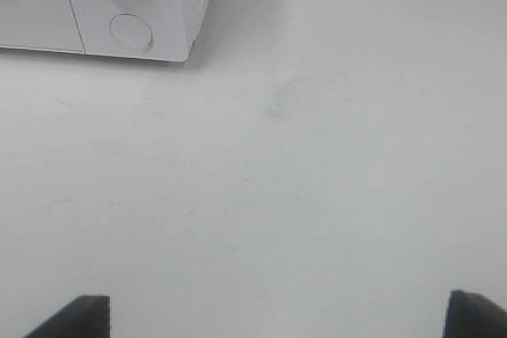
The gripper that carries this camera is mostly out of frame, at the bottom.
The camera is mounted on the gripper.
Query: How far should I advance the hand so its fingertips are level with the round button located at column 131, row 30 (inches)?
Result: 16.1 inches
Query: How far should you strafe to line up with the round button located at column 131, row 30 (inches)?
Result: 4.5 inches to the left
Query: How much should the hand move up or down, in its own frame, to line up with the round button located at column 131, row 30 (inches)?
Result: 0.8 inches up
